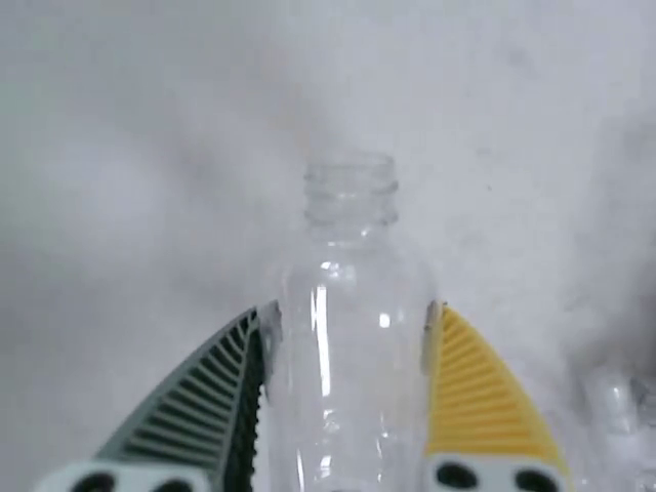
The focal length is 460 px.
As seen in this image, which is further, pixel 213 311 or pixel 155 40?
pixel 213 311

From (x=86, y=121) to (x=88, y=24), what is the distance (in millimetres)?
27

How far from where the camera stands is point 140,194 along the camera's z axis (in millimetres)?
148

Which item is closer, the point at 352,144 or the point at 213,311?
the point at 352,144

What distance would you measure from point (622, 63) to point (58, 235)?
0.589ft

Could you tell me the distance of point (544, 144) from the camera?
139 mm

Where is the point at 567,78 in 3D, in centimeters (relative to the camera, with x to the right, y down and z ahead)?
(6.7, -4.7, 13.0)

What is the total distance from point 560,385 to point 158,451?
0.159 m

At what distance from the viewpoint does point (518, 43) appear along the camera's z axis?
0.126 meters

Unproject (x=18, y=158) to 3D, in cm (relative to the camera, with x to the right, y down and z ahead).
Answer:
(-9.5, -2.7, 14.2)

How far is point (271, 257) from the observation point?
0.517 ft

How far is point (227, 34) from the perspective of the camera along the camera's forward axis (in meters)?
0.126

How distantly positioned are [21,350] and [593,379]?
0.218m

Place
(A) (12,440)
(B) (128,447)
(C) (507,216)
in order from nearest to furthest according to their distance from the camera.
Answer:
(B) (128,447) < (C) (507,216) < (A) (12,440)

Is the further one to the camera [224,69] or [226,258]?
[226,258]

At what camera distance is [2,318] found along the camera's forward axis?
0.169 metres

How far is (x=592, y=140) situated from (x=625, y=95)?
0.014 meters

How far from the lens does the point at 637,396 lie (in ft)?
0.568

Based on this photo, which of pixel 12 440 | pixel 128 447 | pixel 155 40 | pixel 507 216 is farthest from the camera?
pixel 12 440

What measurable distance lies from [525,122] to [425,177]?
0.032 m

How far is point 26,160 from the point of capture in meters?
0.143

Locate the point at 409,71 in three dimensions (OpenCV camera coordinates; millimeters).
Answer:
(23, -49, 130)

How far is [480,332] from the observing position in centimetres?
17.1
